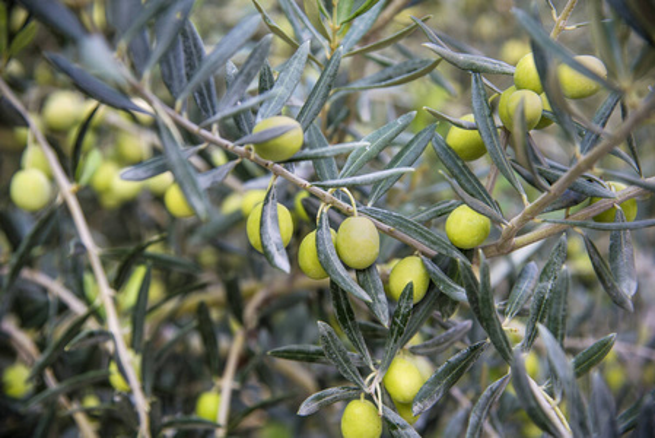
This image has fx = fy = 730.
- Using depth, how far is the narrow green leaf seen at (490, 132) from the unripe olive seen at (358, 243)?
- I get 7.2 centimetres.
- Edge to edge, how wide is the unripe olive seen at (358, 243)?
- That'd be about 1.7 centimetres.
- Work out how long the narrow green leaf seen at (490, 132) is.
- Approximately 5.4 centimetres.
